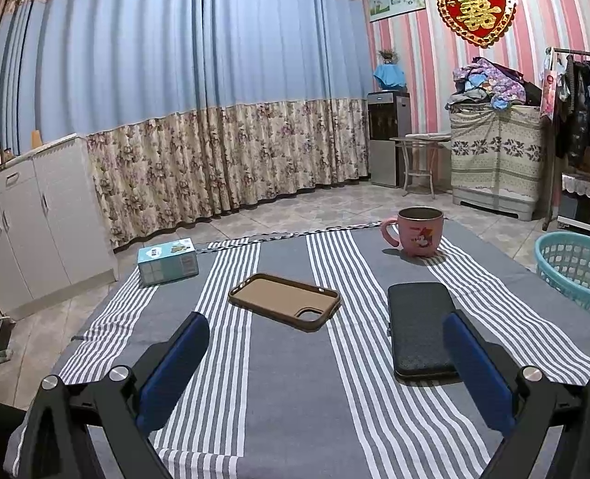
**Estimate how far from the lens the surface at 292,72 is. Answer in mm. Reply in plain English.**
That's 2445 millimetres.

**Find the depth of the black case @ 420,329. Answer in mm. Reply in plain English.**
It's about 267 millimetres away.

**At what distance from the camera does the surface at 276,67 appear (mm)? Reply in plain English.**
It's 2347 millimetres away.

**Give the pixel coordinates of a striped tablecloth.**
288,403

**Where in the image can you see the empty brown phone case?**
285,301

